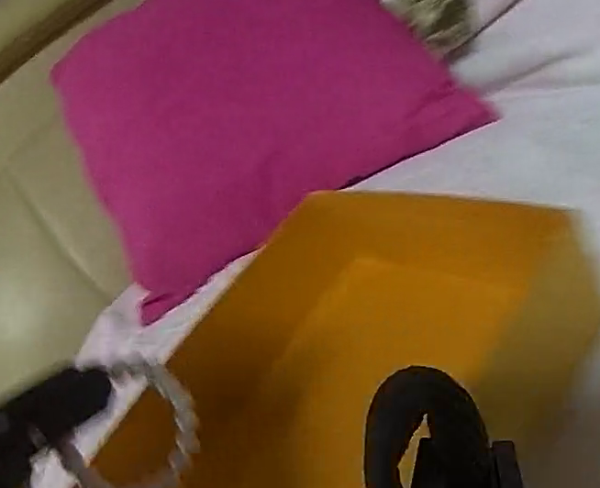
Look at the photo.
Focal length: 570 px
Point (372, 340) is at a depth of 31.5 cm.
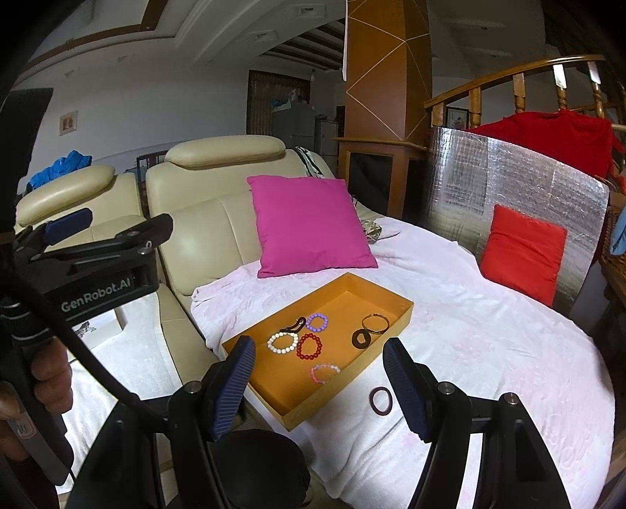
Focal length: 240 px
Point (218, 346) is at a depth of 52.5 cm.
